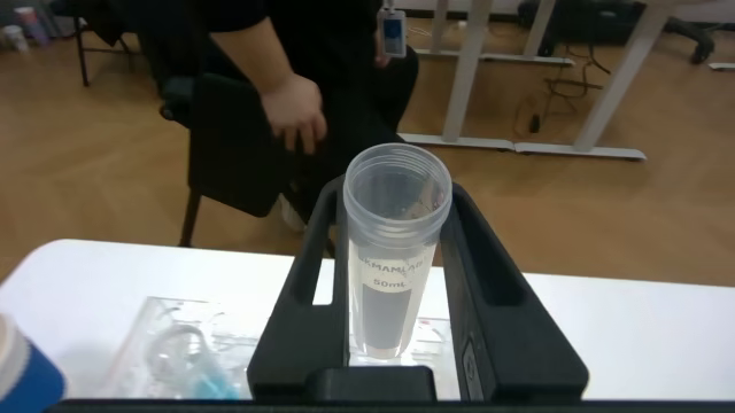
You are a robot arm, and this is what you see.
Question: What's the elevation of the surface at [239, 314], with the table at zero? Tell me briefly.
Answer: Relative to the table, the height of the surface at [239, 314] is 0.066 meters.

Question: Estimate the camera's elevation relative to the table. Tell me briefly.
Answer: The lens's height over the table is 0.321 meters.

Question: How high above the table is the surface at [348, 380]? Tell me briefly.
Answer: Relative to the table, the height of the surface at [348, 380] is 0.235 meters.

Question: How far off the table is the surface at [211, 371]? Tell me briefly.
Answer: Measured up from the table, the surface at [211, 371] is at 0.072 meters.

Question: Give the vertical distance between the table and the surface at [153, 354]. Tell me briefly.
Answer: The surface at [153, 354] is 0.062 meters above the table.

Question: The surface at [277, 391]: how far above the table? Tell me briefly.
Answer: Relative to the table, the height of the surface at [277, 391] is 0.232 meters.

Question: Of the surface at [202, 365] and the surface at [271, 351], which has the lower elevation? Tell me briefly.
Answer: The one that's lower is the surface at [202, 365].

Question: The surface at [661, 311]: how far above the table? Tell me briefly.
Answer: Relative to the table, the height of the surface at [661, 311] is 0.000 meters.

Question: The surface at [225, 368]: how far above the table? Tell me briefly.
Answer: Measured up from the table, the surface at [225, 368] is at 0.065 meters.

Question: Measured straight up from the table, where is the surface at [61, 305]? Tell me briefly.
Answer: Relative to the table, the height of the surface at [61, 305] is 0.000 meters.

